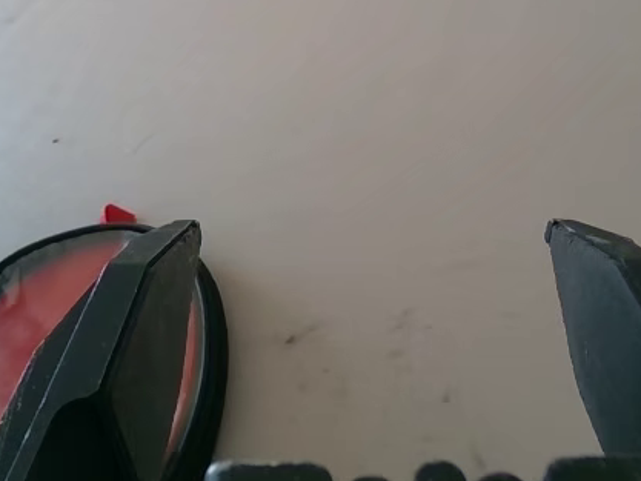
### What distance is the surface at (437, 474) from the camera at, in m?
around 0.067 meters

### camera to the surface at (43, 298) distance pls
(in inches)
around 12.4 inches

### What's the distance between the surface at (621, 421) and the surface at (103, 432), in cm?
around 7.6 centimeters

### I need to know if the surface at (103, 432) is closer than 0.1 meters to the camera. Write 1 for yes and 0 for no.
1

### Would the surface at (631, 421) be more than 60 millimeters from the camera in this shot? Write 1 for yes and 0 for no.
1

